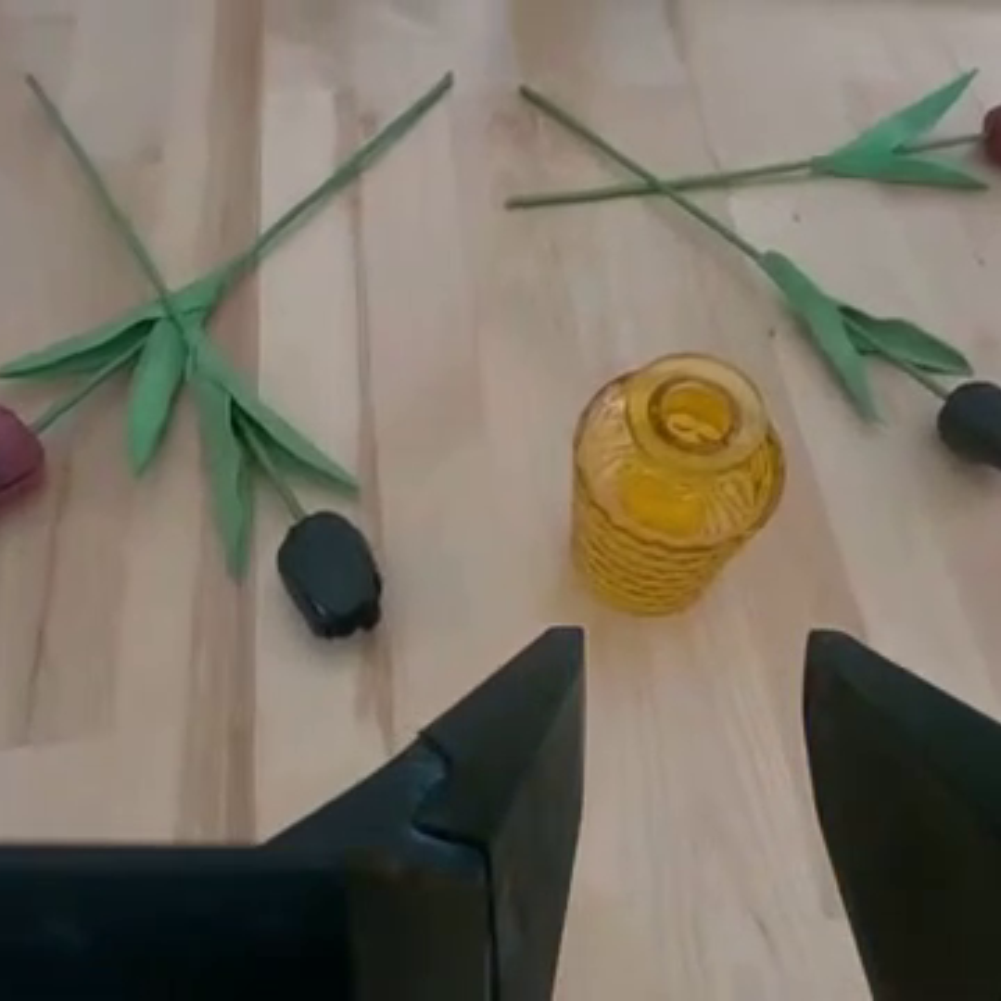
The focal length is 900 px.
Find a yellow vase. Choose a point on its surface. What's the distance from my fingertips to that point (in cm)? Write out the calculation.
Where the fingertips would meet: at (704, 658), depth: about 10.9 cm
Yellow vase: at (677, 485), depth: about 28.1 cm
Forward = object depth - fingertip depth = 28.1 - 10.9 = 17.2 cm
Right of the fingertips: about 0.8 cm
Down from the fingertips: about -2.5 cm
Total distance = sqrt(forward^2 + right^2 + down^2) = sqrt(17.2^2 + 0.8^2 + (-2.5)^2) = 17.4 cm
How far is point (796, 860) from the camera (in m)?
0.318
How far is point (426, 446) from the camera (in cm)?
37.7
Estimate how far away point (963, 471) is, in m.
0.414
